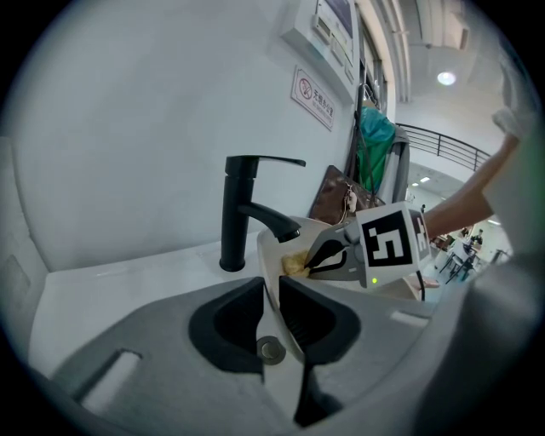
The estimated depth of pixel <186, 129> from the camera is 15.8 centimetres.
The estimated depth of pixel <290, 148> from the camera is 32.6 centimetres.
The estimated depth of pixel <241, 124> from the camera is 21.7 centimetres.
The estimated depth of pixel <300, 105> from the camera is 28.7 centimetres.
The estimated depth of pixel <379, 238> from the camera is 11.8 centimetres.
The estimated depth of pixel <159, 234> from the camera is 18.3 centimetres.
